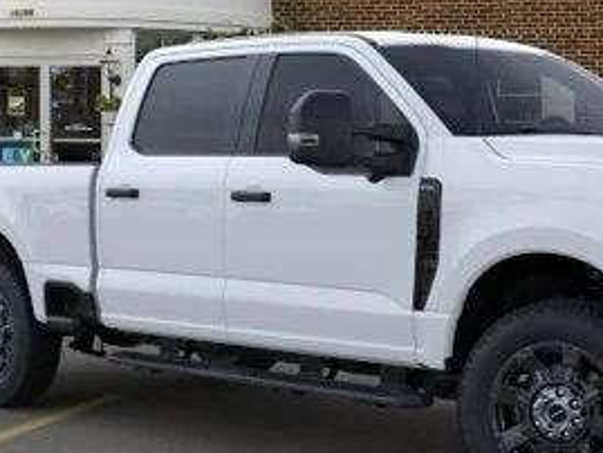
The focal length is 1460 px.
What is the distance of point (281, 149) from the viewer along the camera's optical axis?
22.8 feet

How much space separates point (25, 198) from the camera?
822 cm

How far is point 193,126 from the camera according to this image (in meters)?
7.49

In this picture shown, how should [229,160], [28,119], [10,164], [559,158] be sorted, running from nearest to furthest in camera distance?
[559,158], [229,160], [10,164], [28,119]

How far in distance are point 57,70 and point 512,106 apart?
656 inches

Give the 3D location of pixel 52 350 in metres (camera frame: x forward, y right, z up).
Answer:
(8.35, -1.39, -0.70)

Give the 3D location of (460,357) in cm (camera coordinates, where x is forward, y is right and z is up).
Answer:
(624, 68, -56)

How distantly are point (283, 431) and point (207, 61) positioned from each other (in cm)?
199

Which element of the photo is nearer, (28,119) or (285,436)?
(285,436)

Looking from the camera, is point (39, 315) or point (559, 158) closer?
point (559, 158)

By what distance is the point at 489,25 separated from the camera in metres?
21.7

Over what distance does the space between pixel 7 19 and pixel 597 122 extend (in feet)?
54.7

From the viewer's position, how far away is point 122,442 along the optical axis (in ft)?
24.8

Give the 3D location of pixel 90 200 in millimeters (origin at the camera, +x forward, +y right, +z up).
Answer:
(7800, -1108, 138)

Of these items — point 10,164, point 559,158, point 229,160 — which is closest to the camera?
point 559,158

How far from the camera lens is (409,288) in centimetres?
621

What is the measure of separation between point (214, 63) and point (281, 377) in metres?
1.77

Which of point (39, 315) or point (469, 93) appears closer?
point (469, 93)

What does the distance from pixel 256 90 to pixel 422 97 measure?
1088 millimetres

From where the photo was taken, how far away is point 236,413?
27.3 feet

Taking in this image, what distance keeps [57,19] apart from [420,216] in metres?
16.5

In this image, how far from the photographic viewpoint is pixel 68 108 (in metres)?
22.6

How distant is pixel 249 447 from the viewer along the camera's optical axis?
24.3 ft
